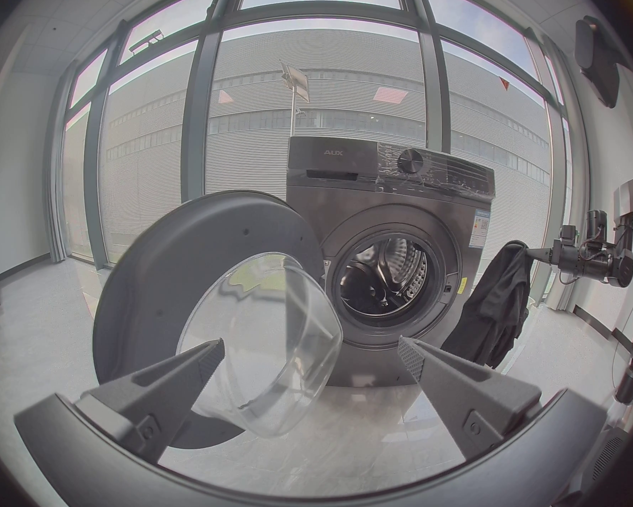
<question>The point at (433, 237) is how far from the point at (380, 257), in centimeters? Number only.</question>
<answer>32.8</answer>
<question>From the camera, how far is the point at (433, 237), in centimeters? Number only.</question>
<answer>45.7</answer>
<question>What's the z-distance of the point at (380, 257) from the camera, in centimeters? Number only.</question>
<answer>77.6</answer>
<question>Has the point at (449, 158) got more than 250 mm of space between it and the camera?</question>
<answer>yes</answer>
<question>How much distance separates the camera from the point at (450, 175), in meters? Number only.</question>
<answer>0.391</answer>
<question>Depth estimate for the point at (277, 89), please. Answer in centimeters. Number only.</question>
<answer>90.1</answer>
